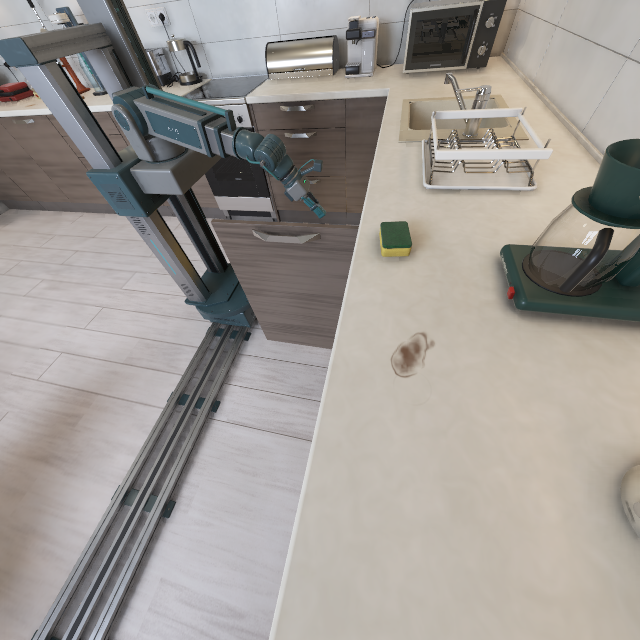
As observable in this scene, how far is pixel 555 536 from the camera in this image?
290 millimetres

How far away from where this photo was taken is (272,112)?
166.4 cm

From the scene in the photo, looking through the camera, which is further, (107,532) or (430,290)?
(107,532)

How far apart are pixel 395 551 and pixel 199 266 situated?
218.9 cm

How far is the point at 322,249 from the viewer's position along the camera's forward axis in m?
0.831

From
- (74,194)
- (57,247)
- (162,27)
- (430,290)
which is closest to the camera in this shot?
(430,290)

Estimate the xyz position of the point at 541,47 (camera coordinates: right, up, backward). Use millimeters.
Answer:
(1020, 1255, -1174)

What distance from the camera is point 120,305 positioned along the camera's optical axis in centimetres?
188.4

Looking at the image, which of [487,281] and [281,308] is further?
[281,308]

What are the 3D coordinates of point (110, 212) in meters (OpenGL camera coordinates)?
(-2.246, 1.152, -2.732)

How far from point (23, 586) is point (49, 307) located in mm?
1733

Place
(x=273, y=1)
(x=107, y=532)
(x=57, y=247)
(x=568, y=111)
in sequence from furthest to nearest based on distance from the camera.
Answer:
(x=57, y=247) > (x=273, y=1) > (x=107, y=532) > (x=568, y=111)

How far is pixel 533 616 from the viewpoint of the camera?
0.257 meters

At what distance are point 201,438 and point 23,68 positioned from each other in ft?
4.662

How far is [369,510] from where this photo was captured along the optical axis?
31.9 cm

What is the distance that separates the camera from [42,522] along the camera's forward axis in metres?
1.114

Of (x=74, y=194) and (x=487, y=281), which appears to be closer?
(x=487, y=281)

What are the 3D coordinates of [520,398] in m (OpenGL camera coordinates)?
(0.300, -0.118, -0.382)

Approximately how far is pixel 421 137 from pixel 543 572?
1.204 metres

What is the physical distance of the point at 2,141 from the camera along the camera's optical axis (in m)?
2.283

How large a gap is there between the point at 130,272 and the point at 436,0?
278.5 centimetres

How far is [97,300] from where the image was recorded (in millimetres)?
1939

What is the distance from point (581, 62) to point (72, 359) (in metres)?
2.851
